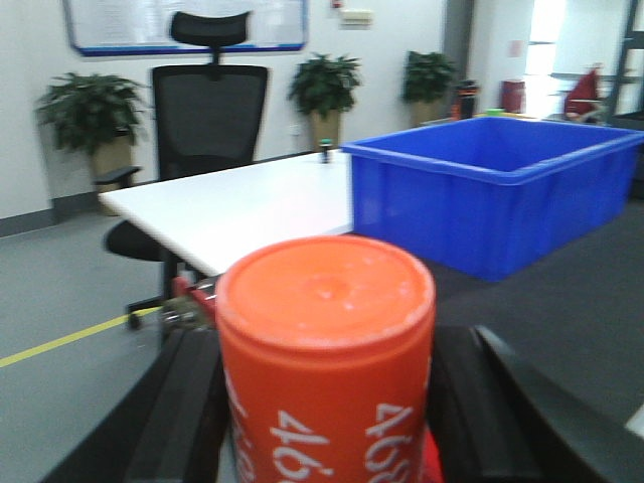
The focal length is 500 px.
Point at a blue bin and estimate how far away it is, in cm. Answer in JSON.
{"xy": [481, 195], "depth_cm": 72.6}
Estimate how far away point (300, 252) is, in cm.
11.0
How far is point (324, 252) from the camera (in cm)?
11.0
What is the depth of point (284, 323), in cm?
8.6
